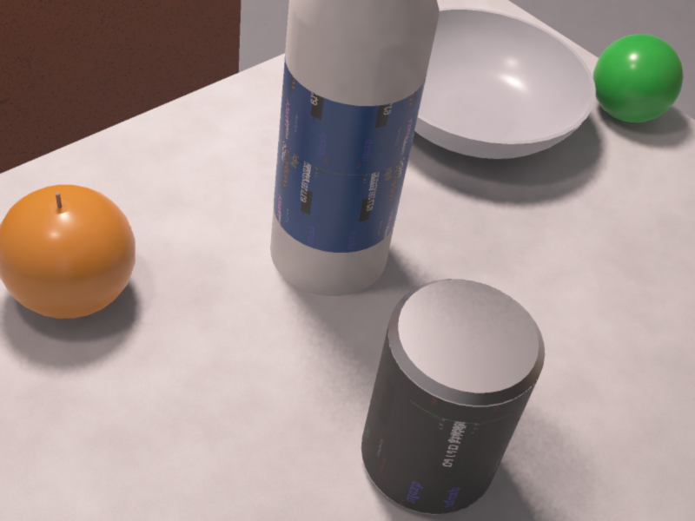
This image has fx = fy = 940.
If I'm looking through this camera, how far away is the ball at (638, 78) in centimeters? Digits only. 69.3
Kindly provide the distance between the bowl at (501, 86) and point (453, 132). Use centimeters. Digits only. 13.0
Find out if the bowl at (501, 86) is farther than 30 centimetres from the camera
Yes or no? yes
More than 400 centimetres between the camera and point (582, 34)? Yes or no? no
Which one's nearer, point (348, 418) or the can at (449, 393)? can at (449, 393)
